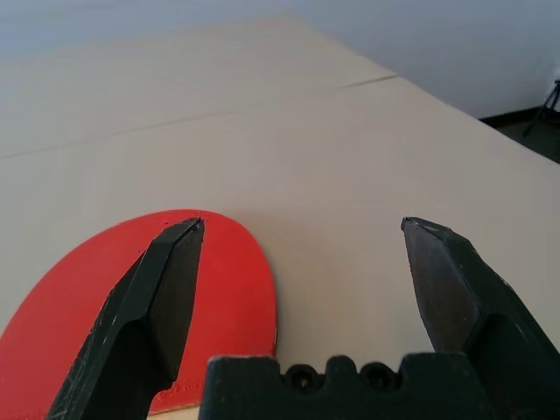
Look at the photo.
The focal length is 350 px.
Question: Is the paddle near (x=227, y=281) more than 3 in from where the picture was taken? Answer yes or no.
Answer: Yes

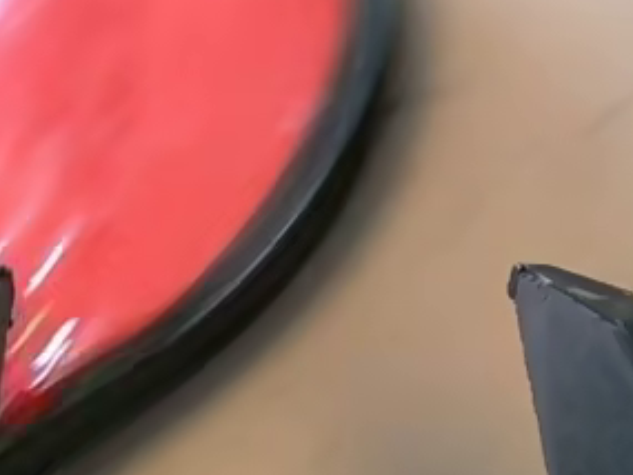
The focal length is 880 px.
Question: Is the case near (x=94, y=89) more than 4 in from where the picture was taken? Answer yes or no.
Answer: Yes

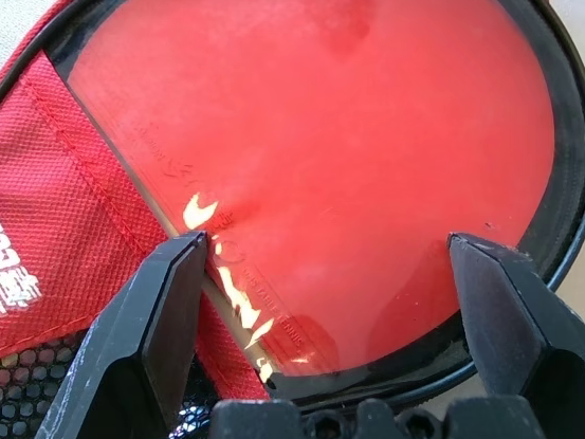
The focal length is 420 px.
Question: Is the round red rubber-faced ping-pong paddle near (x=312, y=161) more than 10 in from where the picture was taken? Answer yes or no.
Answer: No

